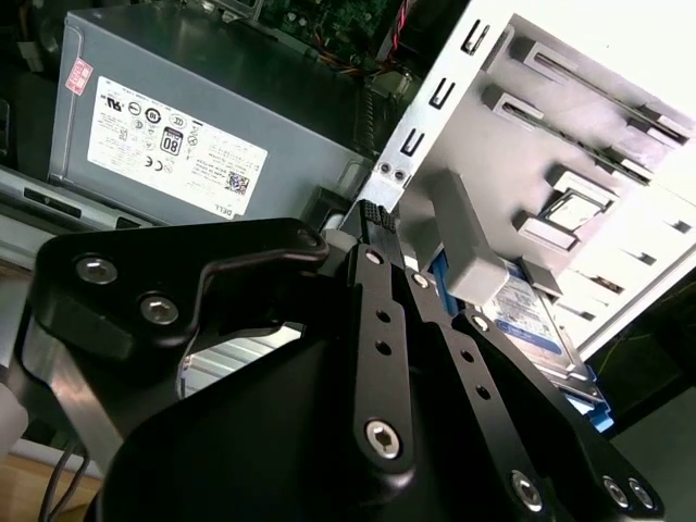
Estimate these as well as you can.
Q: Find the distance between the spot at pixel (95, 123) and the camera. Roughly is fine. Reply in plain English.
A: 19 centimetres, roughly.
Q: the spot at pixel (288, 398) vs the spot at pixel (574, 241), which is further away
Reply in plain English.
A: The spot at pixel (574, 241) lies farther out.
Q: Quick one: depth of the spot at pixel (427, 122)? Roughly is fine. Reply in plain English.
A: 17 centimetres, roughly.
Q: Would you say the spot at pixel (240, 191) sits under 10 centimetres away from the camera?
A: no
